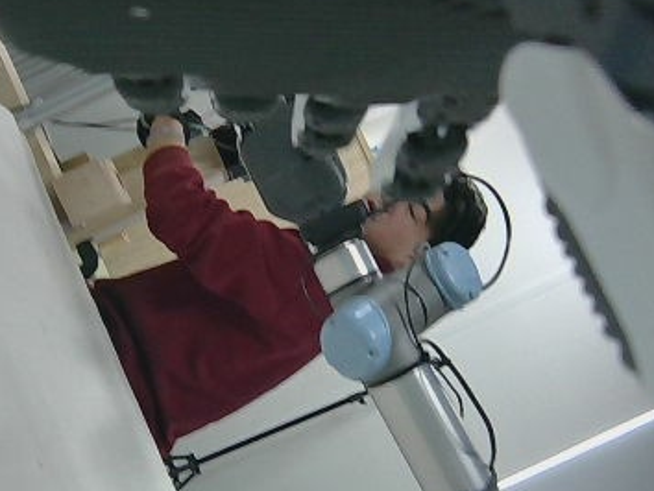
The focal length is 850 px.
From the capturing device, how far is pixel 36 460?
0.803 m

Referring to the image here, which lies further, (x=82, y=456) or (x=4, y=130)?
(x=4, y=130)

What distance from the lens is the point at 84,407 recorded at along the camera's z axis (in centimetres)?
107.0

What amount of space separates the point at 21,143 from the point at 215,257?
0.394 metres

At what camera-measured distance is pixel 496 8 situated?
0.317 ft

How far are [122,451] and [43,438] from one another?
1.105 ft

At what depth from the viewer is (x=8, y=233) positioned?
1.100 m

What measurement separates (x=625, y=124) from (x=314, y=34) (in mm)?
37

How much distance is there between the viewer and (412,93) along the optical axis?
0.116 m

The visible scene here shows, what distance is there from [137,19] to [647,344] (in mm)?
80

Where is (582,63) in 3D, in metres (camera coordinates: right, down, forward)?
(0.027, -0.019, 0.094)

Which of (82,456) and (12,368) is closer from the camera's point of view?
(12,368)

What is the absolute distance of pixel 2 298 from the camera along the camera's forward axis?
93.7cm

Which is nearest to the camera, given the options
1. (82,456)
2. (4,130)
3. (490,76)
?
(490,76)

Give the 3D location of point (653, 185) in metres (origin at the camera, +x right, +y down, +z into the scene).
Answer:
(0.034, -0.006, 0.094)

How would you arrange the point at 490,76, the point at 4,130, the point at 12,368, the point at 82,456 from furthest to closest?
the point at 4,130 > the point at 82,456 > the point at 12,368 > the point at 490,76

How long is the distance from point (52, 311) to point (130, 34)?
3.583 ft

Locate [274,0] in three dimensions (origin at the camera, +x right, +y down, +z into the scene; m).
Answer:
(-0.006, -0.028, 0.099)

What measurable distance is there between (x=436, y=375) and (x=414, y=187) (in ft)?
2.260

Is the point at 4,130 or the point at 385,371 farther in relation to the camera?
the point at 4,130

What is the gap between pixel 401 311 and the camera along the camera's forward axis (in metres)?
0.876

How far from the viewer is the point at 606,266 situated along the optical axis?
0.121 meters

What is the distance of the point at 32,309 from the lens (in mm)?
1042
